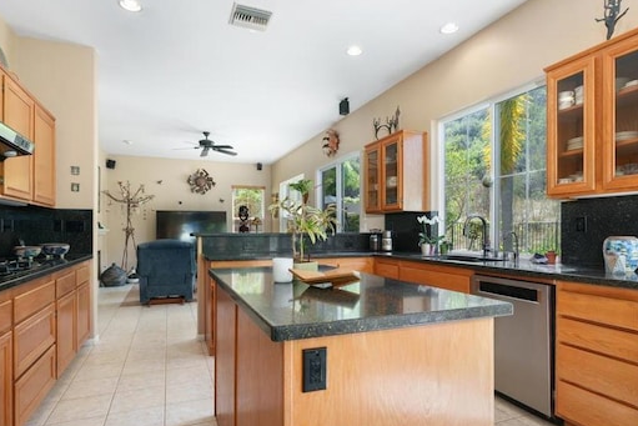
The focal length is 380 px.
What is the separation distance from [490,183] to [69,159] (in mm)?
3914

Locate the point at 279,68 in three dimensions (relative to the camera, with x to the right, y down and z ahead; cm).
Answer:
(-43, -155, 417)

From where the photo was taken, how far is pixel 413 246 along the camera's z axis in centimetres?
428

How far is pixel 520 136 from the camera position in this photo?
322 centimetres

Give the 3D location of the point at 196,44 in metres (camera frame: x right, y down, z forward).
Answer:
(-1.14, -1.57, 3.64)

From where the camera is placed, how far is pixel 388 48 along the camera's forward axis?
12.2ft

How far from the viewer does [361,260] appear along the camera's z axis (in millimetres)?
4097

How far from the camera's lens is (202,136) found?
7125 mm

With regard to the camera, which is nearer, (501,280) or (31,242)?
(501,280)

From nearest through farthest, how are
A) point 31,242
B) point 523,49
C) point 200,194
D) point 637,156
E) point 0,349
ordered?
point 0,349
point 637,156
point 523,49
point 31,242
point 200,194

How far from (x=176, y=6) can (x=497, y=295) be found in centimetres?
317

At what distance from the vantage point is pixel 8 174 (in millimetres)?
2541

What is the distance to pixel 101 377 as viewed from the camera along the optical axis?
2.95 meters

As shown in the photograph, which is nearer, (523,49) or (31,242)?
(523,49)

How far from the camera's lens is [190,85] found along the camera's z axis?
4.67 metres

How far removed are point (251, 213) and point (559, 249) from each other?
25.9 ft

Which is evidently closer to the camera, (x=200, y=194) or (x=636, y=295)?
(x=636, y=295)

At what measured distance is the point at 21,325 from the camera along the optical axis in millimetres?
2013

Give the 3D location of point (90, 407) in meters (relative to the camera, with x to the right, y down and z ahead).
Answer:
(-1.49, 1.27, 2.46)

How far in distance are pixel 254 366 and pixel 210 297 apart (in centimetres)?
235

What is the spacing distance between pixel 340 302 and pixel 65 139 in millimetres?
3618

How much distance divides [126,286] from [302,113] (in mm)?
4696

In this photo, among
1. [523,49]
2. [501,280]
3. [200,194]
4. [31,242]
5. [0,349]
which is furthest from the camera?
[200,194]
